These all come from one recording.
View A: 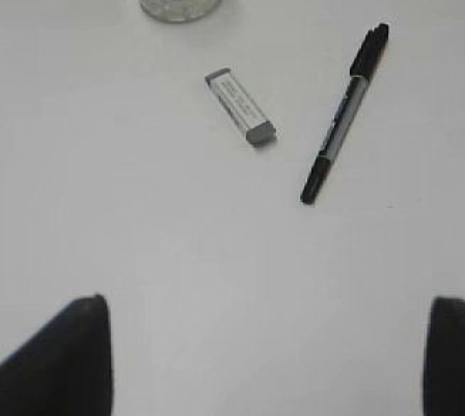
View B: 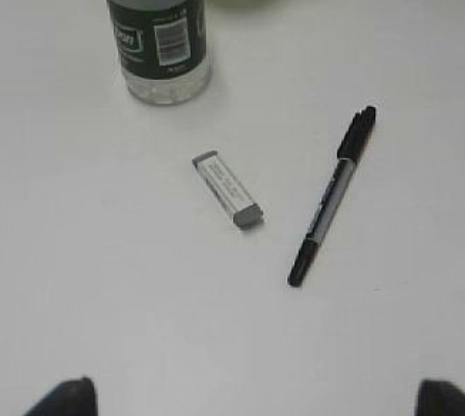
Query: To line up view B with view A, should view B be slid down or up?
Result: up
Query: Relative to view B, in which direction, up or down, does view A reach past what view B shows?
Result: down
